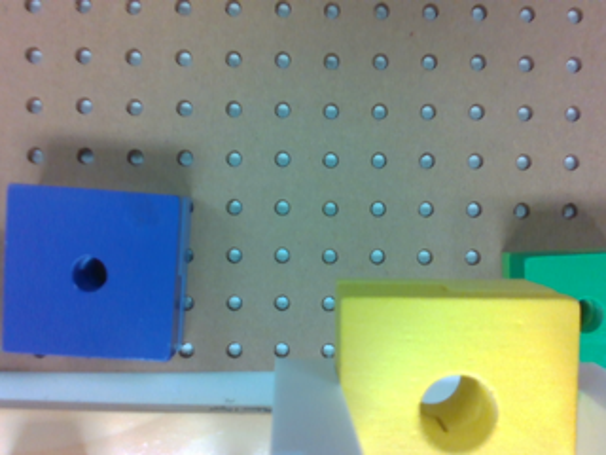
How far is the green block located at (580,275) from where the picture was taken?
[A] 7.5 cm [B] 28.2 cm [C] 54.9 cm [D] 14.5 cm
[B] 28.2 cm
